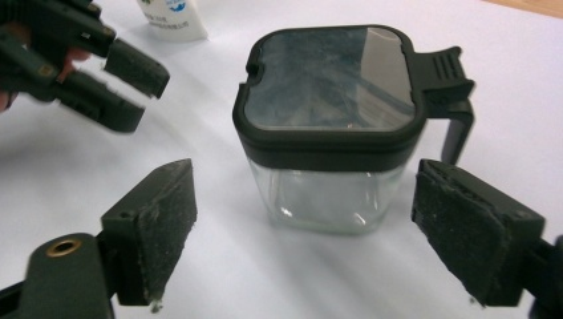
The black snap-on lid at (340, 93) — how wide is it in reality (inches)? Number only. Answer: 3.6
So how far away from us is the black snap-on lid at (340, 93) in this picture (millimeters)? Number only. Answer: 116
